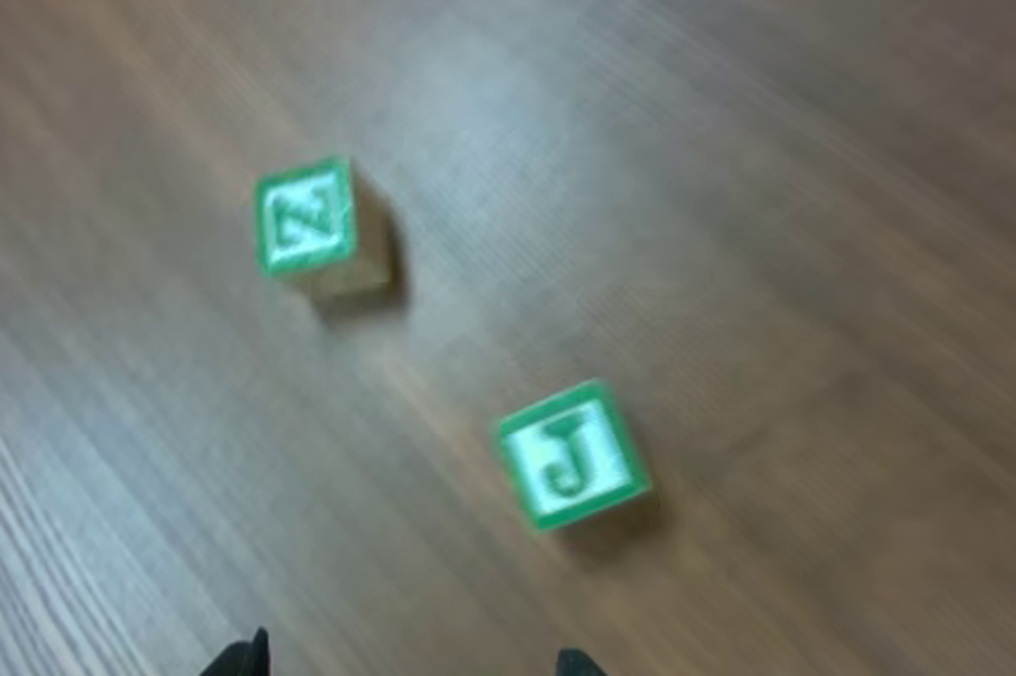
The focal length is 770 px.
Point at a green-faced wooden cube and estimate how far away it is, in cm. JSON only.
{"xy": [563, 439], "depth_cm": 19.0}
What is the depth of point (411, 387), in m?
0.235
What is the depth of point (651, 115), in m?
0.222
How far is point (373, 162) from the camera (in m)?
0.247
